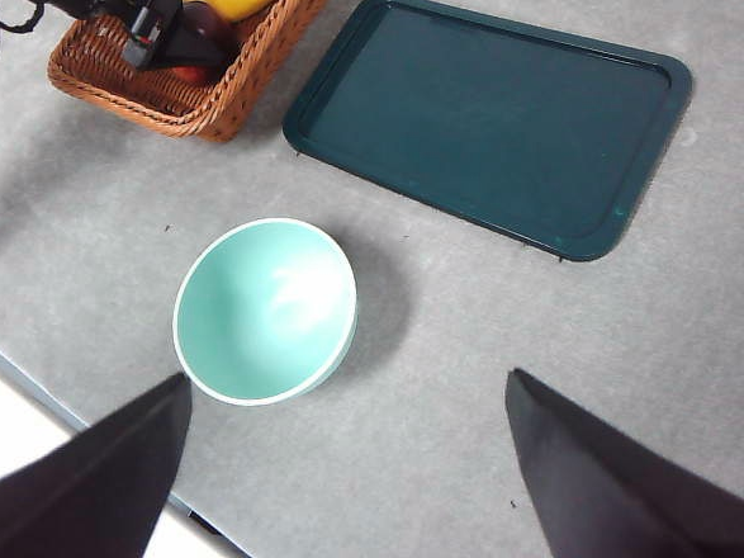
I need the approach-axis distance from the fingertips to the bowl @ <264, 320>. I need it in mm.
255 millimeters.
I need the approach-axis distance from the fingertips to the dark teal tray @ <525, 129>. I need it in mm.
306 millimeters.
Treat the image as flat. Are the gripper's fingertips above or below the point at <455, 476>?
Above.
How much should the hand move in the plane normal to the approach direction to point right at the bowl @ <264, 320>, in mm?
60 millimeters left, then 119 millimeters down.
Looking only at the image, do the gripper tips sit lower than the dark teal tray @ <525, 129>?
Yes.
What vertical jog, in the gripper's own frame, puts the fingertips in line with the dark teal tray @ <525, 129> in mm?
6 millimeters up.
